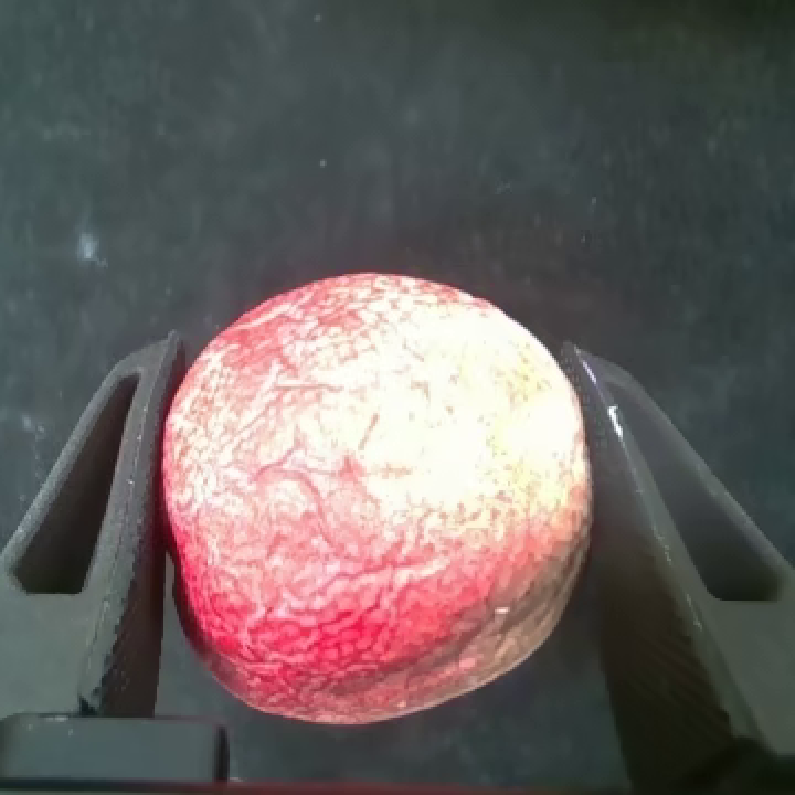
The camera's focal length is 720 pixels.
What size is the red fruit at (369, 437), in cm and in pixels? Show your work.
Actual size ≈ 6.3 cm
Endpoints: (348, 278), (407, 711)
Apparent size = √((407 - 348)² + (711 - 278)²) = 437 px
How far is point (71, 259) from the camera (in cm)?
14.3
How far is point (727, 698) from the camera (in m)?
0.074
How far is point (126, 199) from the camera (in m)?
0.142
